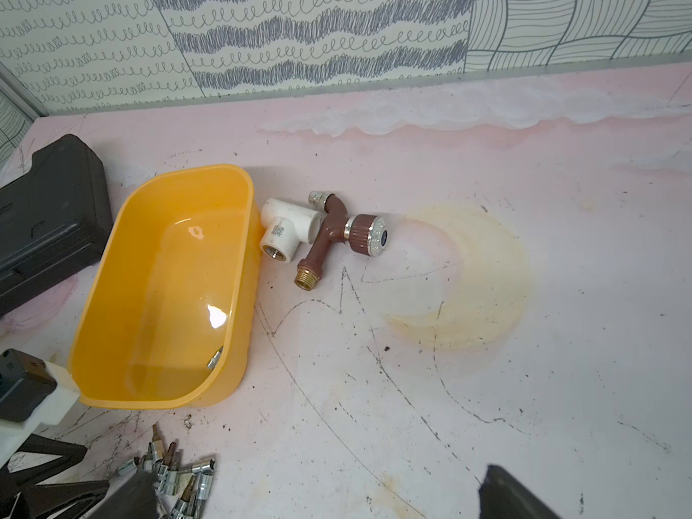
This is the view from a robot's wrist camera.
Operator: Which way should the shallow yellow plastic storage box at pixel (170,302) slide to reach the farther side edge of the photo, right or left?
A) right B) left
Robot: A) right
Operator: Is the claim 'the shallow yellow plastic storage box at pixel (170,302) is not on the left side of the photo' correct?
A) yes B) no
Robot: B) no
